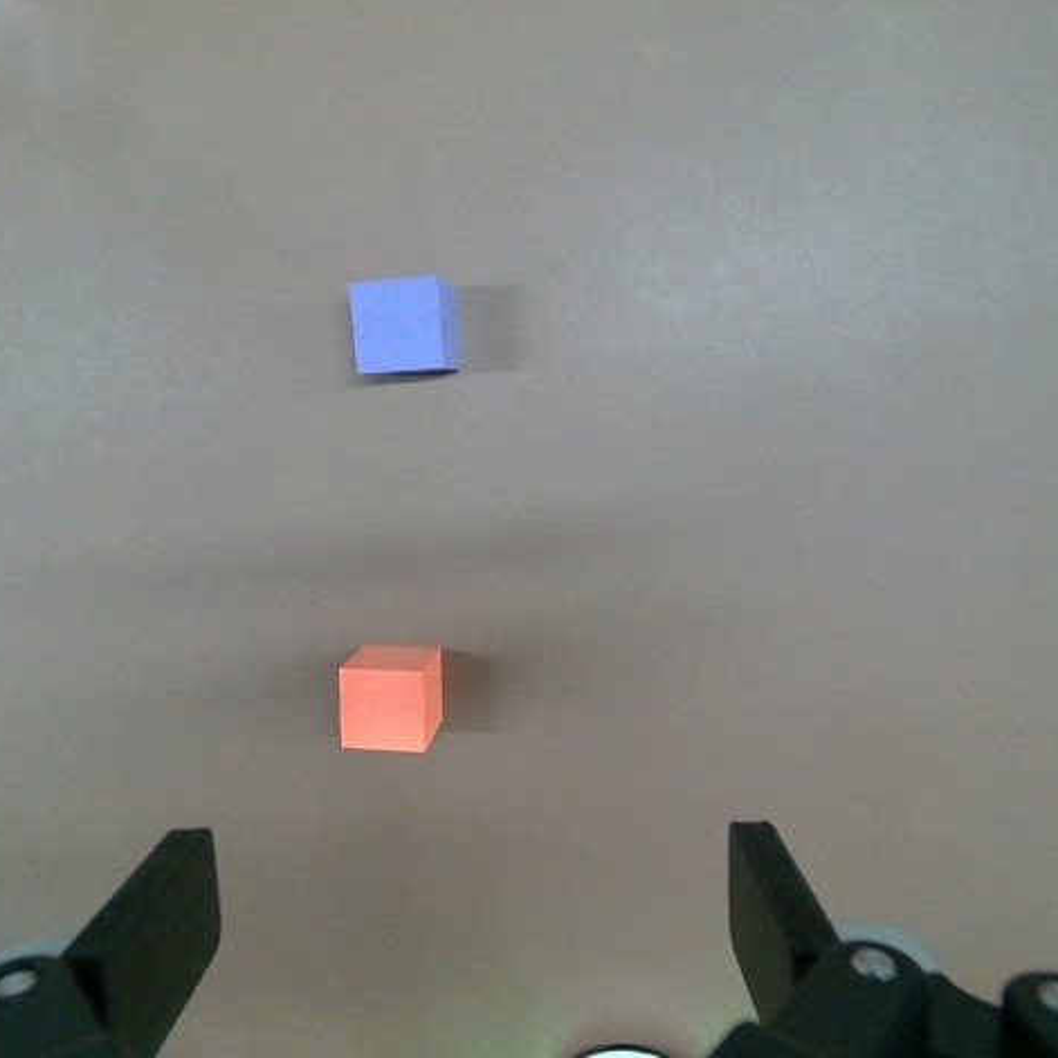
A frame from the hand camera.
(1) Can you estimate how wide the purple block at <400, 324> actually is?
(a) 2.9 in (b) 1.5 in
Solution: a
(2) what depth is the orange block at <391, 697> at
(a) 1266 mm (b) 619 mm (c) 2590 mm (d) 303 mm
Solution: b
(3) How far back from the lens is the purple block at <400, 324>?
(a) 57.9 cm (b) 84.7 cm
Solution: a
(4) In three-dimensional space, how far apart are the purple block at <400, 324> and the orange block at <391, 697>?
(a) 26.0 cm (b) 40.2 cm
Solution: a
